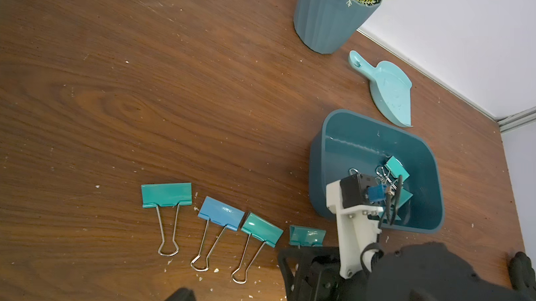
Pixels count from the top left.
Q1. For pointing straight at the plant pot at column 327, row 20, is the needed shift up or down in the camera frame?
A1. In this camera frame, the fingers aim at the plant pot once they move up.

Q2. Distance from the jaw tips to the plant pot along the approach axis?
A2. The approach depth from the fingertips to the plant pot is about 38.5cm.

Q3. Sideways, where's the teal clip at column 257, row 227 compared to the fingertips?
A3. The lateral move that lines the hand up with the teal clip at column 257, row 227 is 5.4cm left.

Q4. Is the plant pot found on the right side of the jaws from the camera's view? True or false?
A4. True.

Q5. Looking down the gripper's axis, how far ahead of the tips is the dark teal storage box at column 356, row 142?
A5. Moving straight along its axis, the tool tip reaches the level of the dark teal storage box at column 356, row 142 after 33.5cm.

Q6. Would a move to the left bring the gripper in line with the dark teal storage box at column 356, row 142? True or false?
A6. False.

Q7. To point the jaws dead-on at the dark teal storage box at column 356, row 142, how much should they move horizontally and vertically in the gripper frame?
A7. In the gripper frame, pointing the fingers straight at the dark teal storage box at column 356, row 142 calls for a shift of 11.2cm right and 7.4cm down.

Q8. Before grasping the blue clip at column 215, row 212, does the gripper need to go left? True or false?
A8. True.

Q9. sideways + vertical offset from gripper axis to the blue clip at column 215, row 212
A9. To line the gripper up with the blue clip at column 215, row 212 in its own frame, it should move 10.4cm left and 9.1cm down.

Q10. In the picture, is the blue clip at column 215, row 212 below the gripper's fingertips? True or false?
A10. False.

